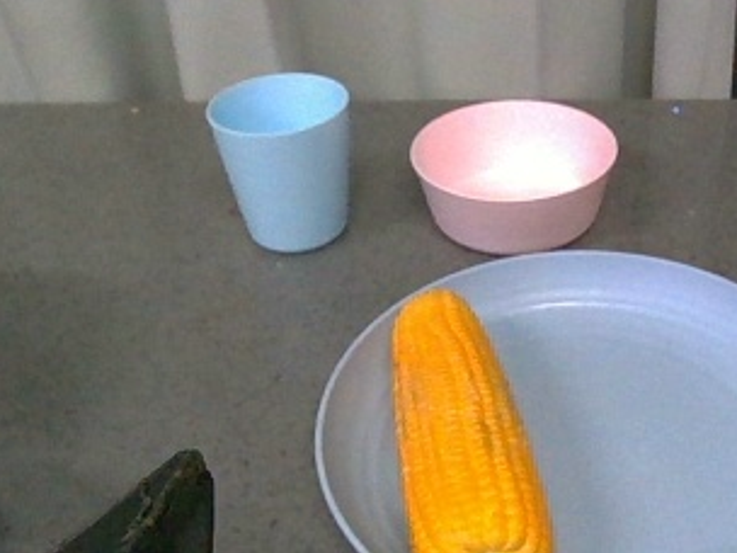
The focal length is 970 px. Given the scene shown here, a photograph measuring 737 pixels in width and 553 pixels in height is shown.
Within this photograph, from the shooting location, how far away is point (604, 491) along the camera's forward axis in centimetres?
38.5

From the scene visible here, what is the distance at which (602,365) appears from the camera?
44.7 cm

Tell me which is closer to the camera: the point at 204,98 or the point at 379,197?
the point at 379,197

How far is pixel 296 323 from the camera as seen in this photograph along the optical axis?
1.672 ft

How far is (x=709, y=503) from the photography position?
1.219 feet

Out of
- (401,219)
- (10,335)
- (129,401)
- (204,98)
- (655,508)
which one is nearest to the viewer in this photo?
(655,508)

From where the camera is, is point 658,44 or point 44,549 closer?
point 44,549

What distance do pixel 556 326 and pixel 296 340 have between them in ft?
0.43

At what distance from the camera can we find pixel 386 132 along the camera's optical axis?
682 millimetres

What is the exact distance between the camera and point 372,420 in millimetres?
416

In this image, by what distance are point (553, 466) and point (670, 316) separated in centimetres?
11.1

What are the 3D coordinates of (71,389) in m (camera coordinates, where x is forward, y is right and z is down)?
(0.487, -0.138, 0.053)

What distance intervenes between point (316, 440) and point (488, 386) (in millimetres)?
72

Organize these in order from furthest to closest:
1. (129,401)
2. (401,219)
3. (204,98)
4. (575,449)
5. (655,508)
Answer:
1. (204,98)
2. (401,219)
3. (129,401)
4. (575,449)
5. (655,508)

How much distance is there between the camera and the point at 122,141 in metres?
0.70

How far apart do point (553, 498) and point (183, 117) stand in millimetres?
448

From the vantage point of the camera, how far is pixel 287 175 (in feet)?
1.73

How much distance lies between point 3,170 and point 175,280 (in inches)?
7.72

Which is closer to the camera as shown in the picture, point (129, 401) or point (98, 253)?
point (129, 401)

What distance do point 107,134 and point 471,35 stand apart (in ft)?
0.87

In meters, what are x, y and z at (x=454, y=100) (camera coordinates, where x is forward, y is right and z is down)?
(0.720, 0.065, -0.132)

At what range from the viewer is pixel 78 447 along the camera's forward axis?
0.45 metres

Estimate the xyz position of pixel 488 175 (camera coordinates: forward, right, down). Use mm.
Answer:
(597, 75, -63)
